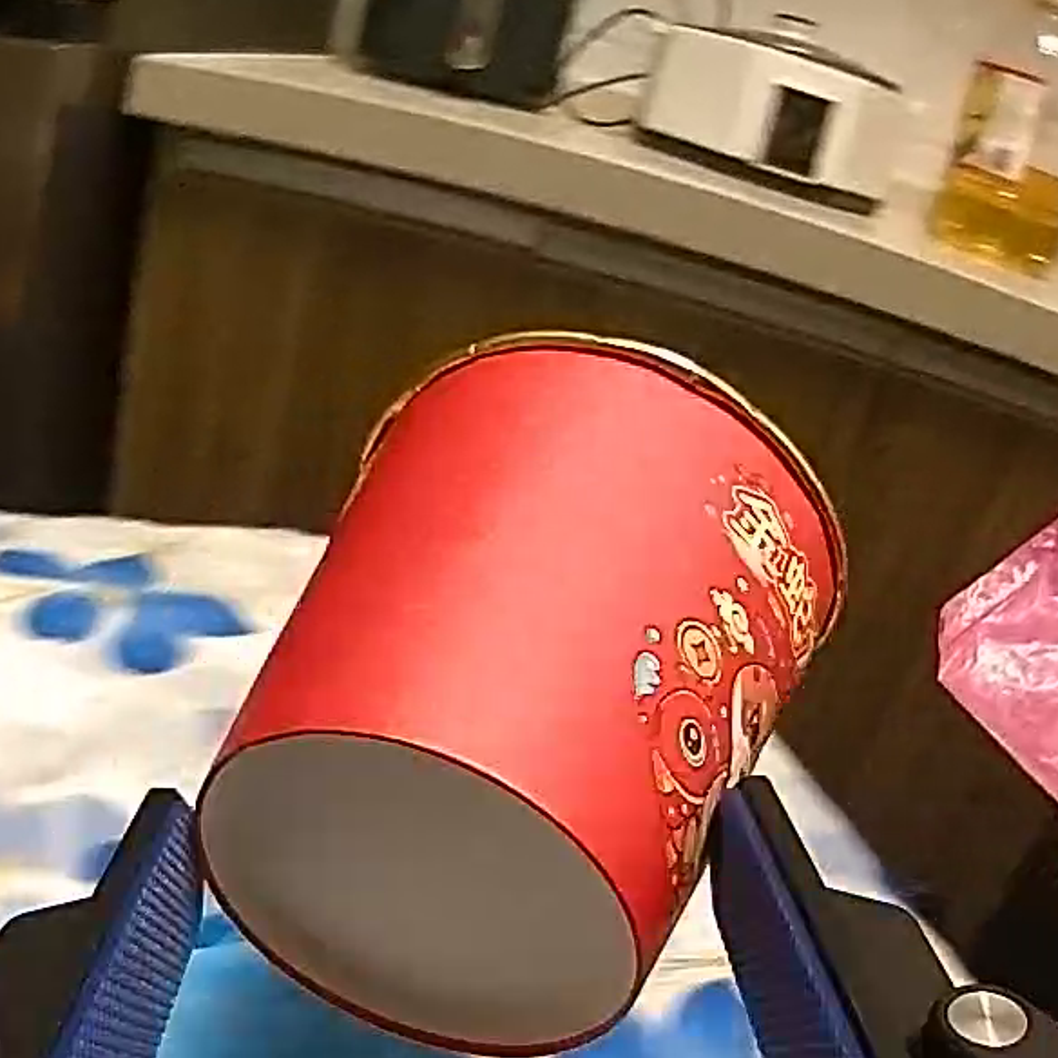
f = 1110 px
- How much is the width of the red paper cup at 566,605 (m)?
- The real-world width of the red paper cup at 566,605 is close to 0.050 meters.
